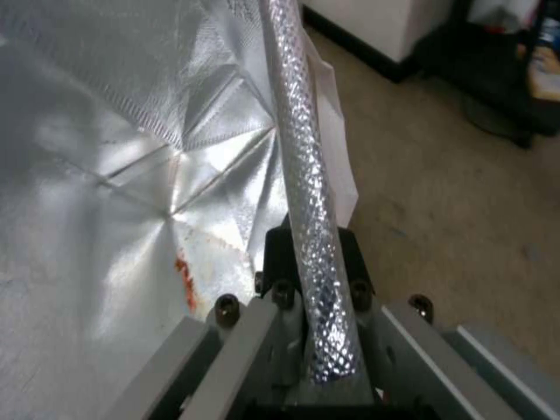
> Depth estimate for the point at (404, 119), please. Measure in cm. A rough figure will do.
approx. 81 centimeters
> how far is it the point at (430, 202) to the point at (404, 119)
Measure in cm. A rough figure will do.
approx. 23 centimeters
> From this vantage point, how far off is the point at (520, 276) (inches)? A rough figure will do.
approx. 22 inches
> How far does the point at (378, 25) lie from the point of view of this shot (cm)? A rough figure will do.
approx. 86 centimeters
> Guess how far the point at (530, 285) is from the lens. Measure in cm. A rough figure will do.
approx. 55 centimeters
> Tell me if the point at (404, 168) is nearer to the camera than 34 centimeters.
no
